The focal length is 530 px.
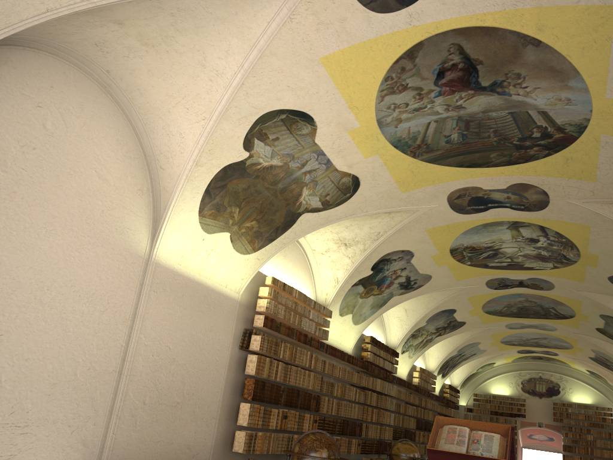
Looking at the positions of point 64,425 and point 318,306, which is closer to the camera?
point 64,425

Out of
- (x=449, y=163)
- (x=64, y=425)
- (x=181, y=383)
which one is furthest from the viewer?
(x=449, y=163)

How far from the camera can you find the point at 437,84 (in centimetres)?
938

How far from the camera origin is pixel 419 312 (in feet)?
73.5

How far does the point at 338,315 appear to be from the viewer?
17438mm

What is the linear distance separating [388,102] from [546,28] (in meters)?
2.99

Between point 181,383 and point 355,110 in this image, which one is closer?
point 355,110

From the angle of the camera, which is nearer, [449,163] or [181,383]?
[181,383]

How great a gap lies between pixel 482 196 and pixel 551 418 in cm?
2799

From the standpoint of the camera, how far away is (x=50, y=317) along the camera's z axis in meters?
8.09

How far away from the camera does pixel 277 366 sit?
518 inches

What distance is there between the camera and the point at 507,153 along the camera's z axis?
11266mm

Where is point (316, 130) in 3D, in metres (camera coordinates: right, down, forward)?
(0.20, -2.15, 10.36)

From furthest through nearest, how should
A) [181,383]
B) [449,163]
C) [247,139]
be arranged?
[449,163] > [181,383] > [247,139]

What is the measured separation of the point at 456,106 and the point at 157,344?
23.7 feet

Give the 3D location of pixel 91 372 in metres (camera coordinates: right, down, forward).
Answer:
(-3.55, 2.19, 8.79)

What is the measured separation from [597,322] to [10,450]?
21.8 m

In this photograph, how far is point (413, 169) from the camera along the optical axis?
1218cm

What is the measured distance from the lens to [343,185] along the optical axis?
12302 millimetres

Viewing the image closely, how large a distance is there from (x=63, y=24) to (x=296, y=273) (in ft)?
31.4

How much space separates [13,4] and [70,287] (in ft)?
13.5

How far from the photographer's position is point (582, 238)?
14469 mm

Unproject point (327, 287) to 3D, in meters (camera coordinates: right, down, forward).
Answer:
(0.65, 1.46, 16.61)
